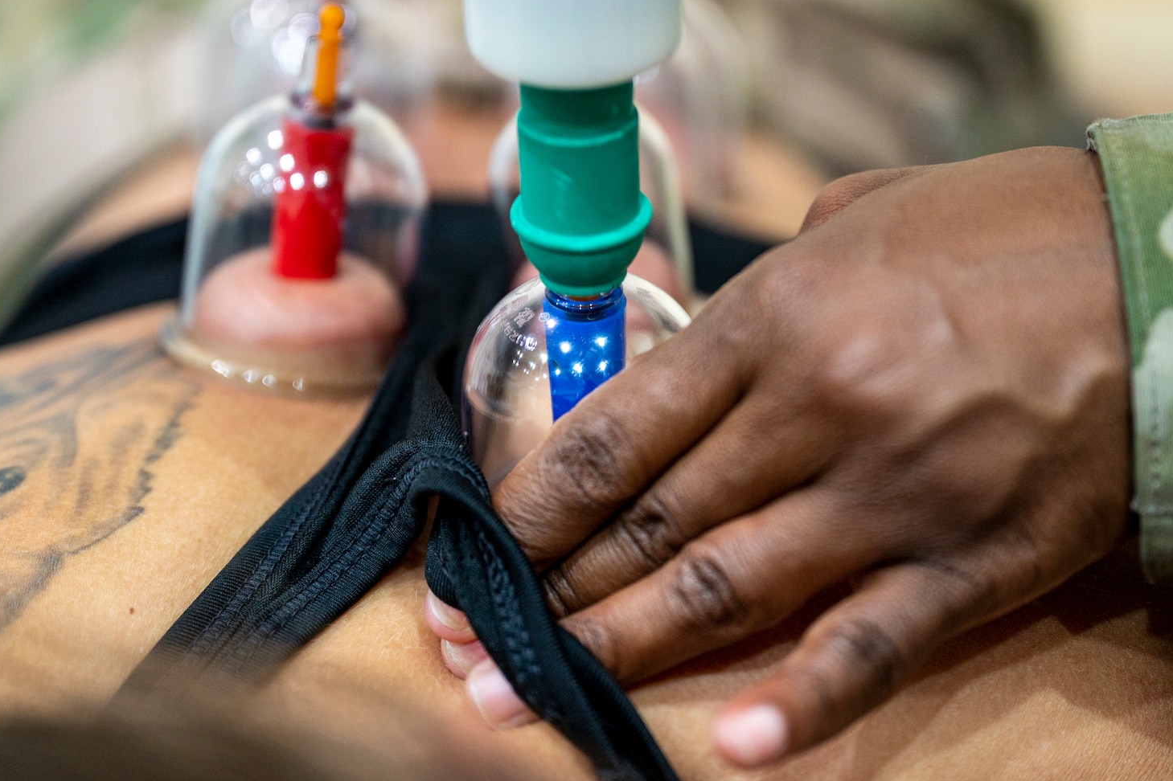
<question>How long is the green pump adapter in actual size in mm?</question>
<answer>about 42 mm</answer>
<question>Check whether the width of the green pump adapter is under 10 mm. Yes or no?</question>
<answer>no</answer>
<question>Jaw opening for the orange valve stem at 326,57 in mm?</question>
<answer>about 6 mm</answer>
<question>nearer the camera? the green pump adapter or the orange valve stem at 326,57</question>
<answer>the green pump adapter</answer>
